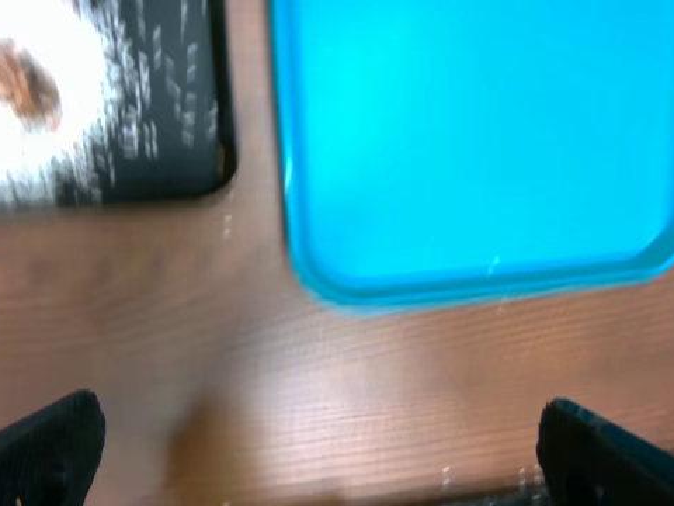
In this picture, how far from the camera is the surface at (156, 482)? It's about 31.3 cm away.
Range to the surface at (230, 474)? About 32.4 cm.
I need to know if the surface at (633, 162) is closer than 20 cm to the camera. Nope
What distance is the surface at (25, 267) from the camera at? Looks like 26.8 cm.
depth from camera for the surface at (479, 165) That's 31.4 cm.
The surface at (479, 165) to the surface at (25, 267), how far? Somewhere around 29.7 cm.
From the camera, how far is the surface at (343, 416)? The camera is 33.3 cm from the surface at (343, 416).
